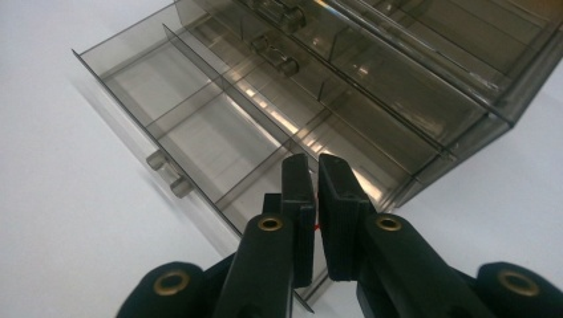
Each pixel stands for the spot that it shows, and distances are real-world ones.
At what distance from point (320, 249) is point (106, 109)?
7.27 inches

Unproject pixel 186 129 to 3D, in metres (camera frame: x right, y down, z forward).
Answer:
(-0.069, -0.022, 0.211)

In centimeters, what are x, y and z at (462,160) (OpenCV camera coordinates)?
(8.1, 0.1, 12.8)

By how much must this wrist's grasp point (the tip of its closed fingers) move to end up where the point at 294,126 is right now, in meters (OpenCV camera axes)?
(0.001, -0.031, 0.104)

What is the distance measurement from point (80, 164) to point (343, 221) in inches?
7.65

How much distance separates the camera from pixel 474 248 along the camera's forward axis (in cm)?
18.5

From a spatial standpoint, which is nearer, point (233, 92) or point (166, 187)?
point (166, 187)

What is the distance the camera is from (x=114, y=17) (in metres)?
0.257

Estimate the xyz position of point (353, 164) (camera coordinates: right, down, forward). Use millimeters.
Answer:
(51, 4, 204)

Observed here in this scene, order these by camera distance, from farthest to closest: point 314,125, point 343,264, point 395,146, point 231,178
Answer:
point 314,125 → point 231,178 → point 395,146 → point 343,264

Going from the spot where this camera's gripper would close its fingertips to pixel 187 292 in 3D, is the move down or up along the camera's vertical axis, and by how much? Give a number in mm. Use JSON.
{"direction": "down", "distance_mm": 16}

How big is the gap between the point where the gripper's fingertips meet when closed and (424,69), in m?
0.064

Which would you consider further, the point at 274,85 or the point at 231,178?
the point at 274,85

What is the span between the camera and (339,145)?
0.693ft

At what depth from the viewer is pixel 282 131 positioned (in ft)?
0.702

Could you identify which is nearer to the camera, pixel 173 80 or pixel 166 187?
pixel 166 187

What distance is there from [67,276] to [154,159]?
0.081 m

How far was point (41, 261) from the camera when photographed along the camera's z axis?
0.546 feet

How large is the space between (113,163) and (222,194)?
0.078 meters

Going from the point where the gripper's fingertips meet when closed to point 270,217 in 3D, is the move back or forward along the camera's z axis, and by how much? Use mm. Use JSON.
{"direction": "back", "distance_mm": 45}

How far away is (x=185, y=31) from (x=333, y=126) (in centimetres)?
15.7

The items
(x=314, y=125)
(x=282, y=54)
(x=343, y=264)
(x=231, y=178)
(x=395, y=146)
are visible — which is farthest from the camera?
(x=314, y=125)

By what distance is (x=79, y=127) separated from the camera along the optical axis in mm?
206

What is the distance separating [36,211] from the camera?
0.178m

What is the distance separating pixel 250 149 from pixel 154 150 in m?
0.067

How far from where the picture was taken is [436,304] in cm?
4.6

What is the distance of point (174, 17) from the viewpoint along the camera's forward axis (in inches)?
10.27
